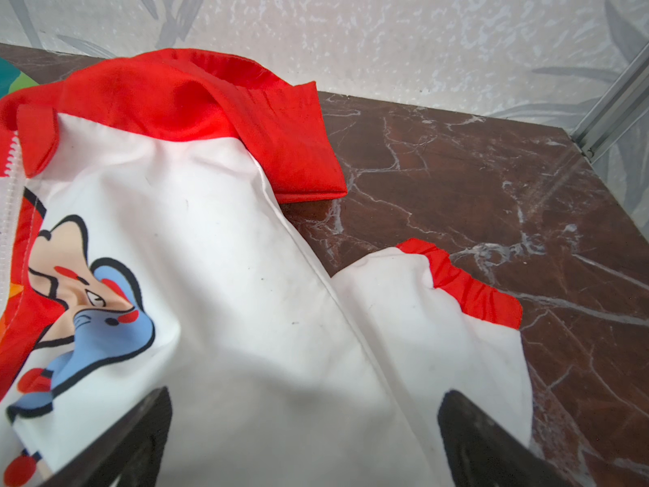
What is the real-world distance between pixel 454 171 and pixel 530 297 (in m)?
0.134

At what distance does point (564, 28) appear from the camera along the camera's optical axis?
33.9 cm

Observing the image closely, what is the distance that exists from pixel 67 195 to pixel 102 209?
0.028 meters

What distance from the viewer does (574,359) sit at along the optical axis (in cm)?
18.8

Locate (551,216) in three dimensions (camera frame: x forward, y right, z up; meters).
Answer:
(0.272, 0.207, 0.024)

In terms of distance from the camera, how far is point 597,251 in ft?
0.826

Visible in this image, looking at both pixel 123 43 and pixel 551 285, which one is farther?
pixel 123 43

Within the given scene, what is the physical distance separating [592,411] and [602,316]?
0.073m

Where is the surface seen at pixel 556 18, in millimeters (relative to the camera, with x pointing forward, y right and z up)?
(333, 257, 237)

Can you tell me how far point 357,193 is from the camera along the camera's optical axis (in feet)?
0.836

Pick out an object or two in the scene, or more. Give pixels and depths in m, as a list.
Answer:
- white zipper teeth (8, 202): 0.130 m

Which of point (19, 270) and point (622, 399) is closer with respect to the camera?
point (19, 270)

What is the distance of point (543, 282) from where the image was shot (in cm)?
22.3

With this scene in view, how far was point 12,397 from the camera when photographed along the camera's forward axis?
0.101m

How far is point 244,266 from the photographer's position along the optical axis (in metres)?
0.132

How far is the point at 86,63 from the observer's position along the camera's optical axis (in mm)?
339

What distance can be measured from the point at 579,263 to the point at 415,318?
178 mm

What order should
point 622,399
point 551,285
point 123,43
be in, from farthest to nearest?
point 123,43
point 551,285
point 622,399
